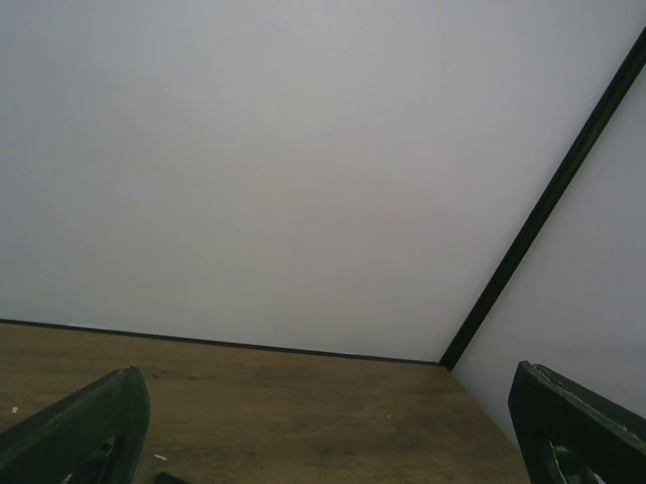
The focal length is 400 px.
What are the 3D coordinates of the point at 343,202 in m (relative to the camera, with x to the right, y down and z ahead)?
(0.031, -0.082, 0.751)

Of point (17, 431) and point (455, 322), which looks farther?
point (455, 322)

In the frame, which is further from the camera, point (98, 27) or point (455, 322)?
point (455, 322)

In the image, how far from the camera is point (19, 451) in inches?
2.29

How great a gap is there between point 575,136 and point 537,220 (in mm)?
209

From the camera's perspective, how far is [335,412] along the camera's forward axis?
2.308ft

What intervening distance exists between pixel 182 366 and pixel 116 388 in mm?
626

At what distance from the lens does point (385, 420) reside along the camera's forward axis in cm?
73.8

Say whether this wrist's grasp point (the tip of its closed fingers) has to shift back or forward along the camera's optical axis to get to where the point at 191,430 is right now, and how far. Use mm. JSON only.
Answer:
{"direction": "forward", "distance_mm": 454}

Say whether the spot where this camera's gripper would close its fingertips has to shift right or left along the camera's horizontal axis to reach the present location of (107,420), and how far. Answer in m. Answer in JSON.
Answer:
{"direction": "left", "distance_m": 0.045}

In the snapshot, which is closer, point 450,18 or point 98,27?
point 98,27

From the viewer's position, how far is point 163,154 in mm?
594

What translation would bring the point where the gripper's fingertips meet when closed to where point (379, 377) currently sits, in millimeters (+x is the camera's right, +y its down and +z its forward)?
(113, 254, 767)

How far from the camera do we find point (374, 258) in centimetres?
84.2

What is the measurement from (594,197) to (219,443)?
2.935 ft

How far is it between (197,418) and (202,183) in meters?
0.36

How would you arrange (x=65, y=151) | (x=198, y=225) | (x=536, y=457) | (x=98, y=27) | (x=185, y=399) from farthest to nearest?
(x=198, y=225), (x=185, y=399), (x=65, y=151), (x=98, y=27), (x=536, y=457)

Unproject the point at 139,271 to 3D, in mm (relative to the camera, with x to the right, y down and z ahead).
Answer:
(-314, 44, 659)

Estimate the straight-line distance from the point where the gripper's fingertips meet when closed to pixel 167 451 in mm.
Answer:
513

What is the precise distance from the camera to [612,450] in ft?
0.20

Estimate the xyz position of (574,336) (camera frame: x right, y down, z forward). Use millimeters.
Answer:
(531, 195, 839)

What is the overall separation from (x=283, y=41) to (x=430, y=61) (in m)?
0.27

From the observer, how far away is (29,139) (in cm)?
52.3

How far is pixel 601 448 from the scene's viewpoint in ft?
0.21

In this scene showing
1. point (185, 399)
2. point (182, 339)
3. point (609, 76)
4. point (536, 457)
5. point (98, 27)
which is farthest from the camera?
point (609, 76)

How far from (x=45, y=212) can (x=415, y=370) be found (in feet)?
2.67

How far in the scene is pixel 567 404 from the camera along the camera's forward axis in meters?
0.07
